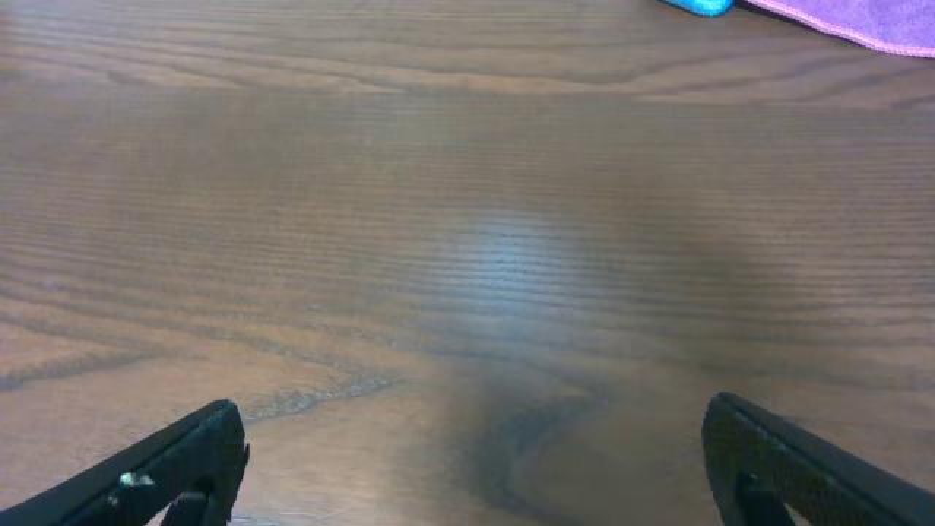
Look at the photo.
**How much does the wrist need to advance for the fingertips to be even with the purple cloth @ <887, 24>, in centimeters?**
25.3 centimeters.

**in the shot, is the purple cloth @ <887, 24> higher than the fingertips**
Yes.

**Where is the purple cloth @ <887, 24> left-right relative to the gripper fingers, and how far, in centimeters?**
Right by 25.8 centimeters.

